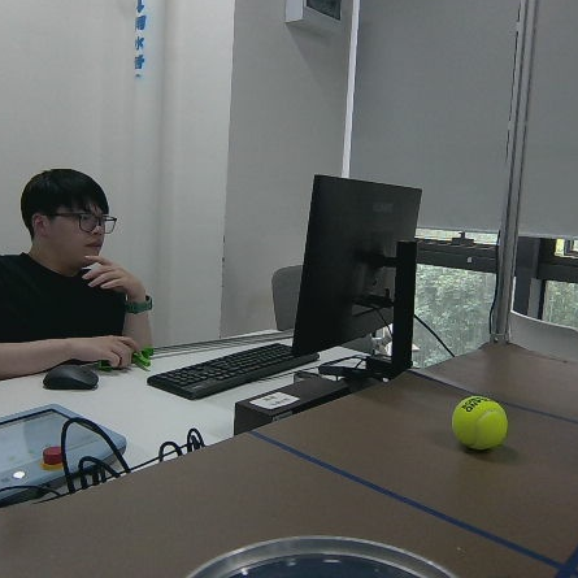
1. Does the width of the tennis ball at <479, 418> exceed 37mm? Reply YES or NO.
YES
